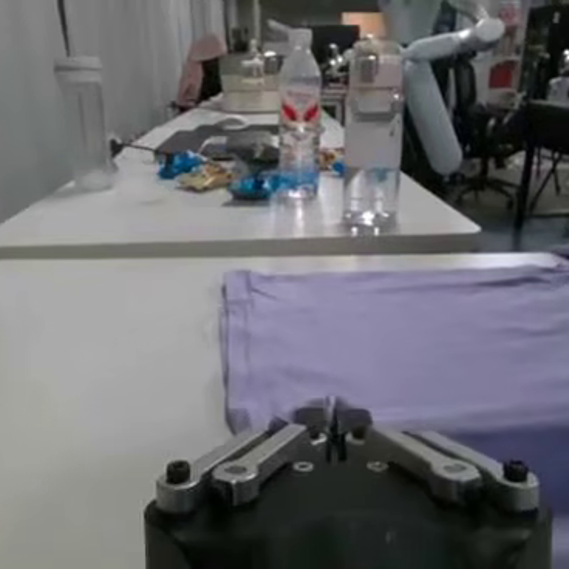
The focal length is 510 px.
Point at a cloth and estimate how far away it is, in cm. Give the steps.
Location: (207, 50)
Opposite edges: (178, 103), (216, 36)
Apparent size = √((216 − 178)² + (103 − 36)²) = 77 px
True size ≈ 65.1 cm
Depth = focal length × true size / apparent size = 510 × 65.1 / 77 = 431.2 cm
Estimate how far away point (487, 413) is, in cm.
28.0
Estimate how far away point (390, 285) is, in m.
0.455
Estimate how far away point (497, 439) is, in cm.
26.4
